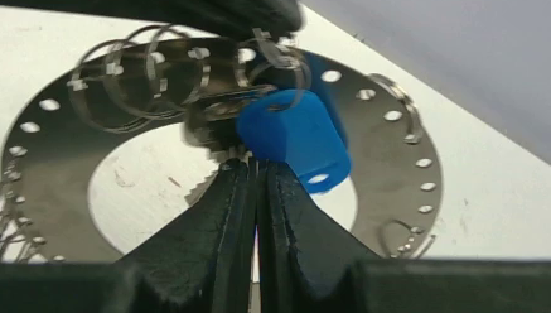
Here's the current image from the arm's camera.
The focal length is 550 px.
Query: Guess how far point column 508, row 140 is from the lens. Report lengths in millimeters. Leave out the unit.
Result: 667
Query: In this image, is point column 438, row 82 over 1000 millimeters away from the camera?
Result: No.
Query: Which is further off, point column 216, row 121 or point column 242, row 5?
Result: point column 216, row 121
Query: Distance from camera: which is greater, point column 46, row 61 or point column 520, row 57?
Result: point column 520, row 57
